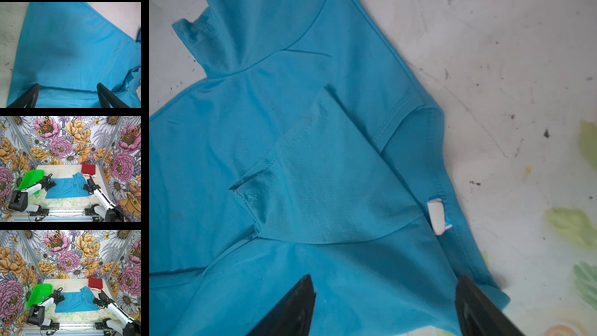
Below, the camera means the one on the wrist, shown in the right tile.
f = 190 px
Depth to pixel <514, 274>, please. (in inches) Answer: 5.5 inches
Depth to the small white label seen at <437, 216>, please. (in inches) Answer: 6.0 inches
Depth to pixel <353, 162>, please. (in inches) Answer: 6.8 inches
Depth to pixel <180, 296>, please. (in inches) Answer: 10.1 inches
